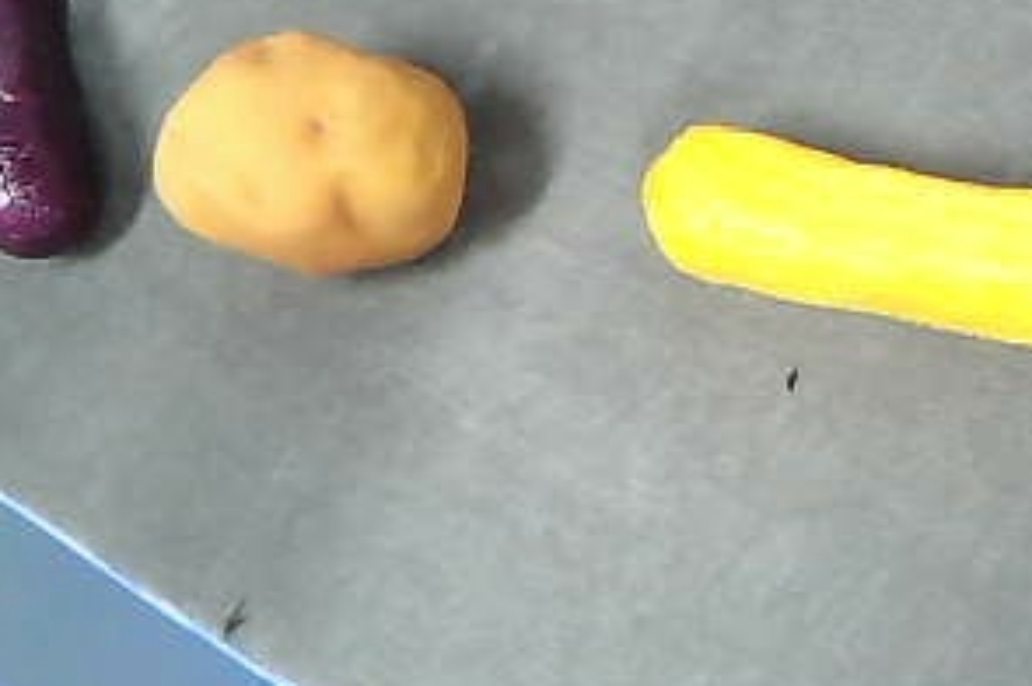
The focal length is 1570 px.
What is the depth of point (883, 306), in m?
0.374
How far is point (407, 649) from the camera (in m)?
0.405
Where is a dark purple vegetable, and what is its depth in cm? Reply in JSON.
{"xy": [19, 57], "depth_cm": 47.9}
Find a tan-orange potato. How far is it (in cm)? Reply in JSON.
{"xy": [309, 148], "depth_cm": 40.5}
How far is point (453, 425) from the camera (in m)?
0.423
